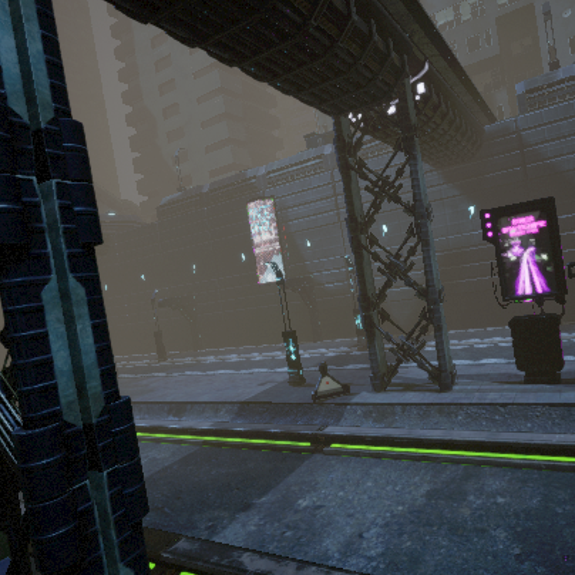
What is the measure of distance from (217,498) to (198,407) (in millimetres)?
7818

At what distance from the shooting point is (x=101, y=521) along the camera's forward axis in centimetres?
478

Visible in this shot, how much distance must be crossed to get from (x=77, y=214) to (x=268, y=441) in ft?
43.2

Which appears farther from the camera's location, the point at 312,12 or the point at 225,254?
the point at 225,254

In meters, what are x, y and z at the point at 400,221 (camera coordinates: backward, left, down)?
(-29.82, -7.51, -4.35)

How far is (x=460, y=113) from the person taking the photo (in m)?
21.5

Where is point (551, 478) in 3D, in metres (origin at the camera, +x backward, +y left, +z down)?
(-10.78, -6.48, 4.70)

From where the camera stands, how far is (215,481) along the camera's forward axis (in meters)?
14.2

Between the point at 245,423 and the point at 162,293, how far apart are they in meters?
27.3

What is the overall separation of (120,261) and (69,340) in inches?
1687

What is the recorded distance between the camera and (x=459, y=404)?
47.0ft

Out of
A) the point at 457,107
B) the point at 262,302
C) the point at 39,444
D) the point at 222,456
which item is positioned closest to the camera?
the point at 39,444

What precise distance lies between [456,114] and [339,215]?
42.0 ft

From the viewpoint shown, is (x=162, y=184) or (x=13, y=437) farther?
(x=162, y=184)

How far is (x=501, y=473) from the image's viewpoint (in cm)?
1150

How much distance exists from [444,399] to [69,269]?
1325 centimetres

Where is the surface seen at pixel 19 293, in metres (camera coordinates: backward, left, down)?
(-4.30, 2.45, 0.06)

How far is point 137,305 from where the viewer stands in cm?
4443

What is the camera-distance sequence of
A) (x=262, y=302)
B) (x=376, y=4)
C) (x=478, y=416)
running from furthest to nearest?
(x=262, y=302) → (x=478, y=416) → (x=376, y=4)

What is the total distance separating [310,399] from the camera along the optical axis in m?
17.8

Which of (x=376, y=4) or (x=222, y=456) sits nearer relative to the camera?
(x=376, y=4)

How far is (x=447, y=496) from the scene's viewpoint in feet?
35.7

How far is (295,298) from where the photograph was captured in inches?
1362
